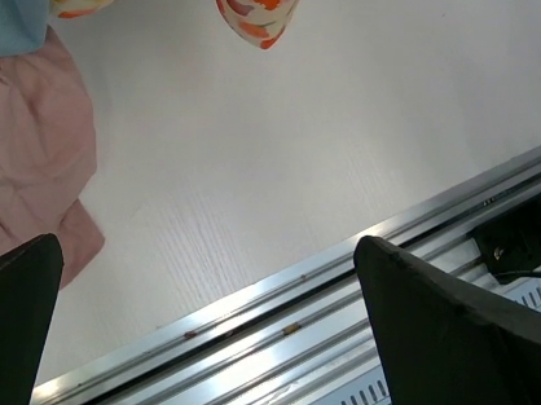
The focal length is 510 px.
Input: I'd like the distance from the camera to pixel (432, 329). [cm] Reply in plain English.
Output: In camera coordinates, pixel (432, 329) has a depth of 10.7 centimeters.
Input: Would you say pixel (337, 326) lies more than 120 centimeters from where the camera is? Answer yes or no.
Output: No.
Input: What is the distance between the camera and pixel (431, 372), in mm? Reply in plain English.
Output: Pixel (431, 372) appears at a camera distance of 108 millimeters.
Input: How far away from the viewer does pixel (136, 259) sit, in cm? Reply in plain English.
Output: Pixel (136, 259) has a depth from the camera of 47.3 centimeters.
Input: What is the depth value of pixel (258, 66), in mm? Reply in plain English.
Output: The distance between the lens and pixel (258, 66) is 529 millimeters.
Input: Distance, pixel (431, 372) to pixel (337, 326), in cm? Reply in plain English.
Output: In the real scene, pixel (431, 372) and pixel (337, 326) are separated by 43.2 centimeters, point to point.
